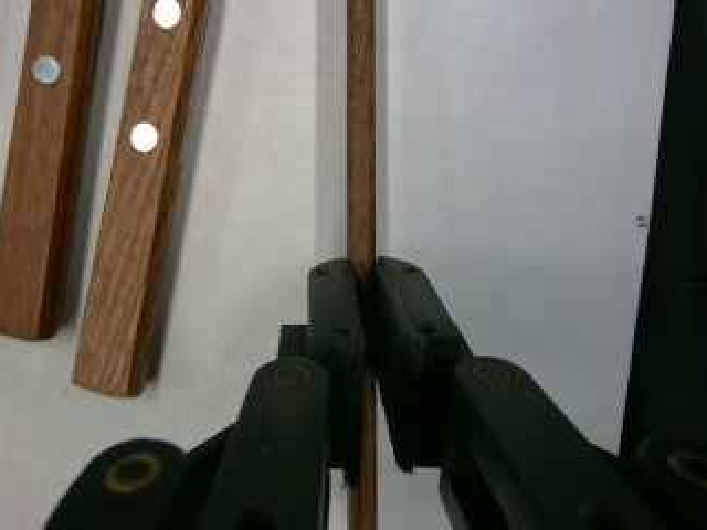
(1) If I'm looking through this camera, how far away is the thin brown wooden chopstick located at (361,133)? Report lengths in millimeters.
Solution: about 94 millimeters
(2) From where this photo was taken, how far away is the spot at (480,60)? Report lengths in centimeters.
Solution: about 11.5 centimeters
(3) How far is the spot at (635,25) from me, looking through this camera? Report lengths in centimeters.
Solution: about 11.6 centimeters
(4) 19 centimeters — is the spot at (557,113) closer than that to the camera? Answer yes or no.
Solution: yes
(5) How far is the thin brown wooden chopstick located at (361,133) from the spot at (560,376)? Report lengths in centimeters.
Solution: about 8.0 centimeters
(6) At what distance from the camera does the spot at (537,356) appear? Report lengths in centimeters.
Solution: about 12.3 centimeters
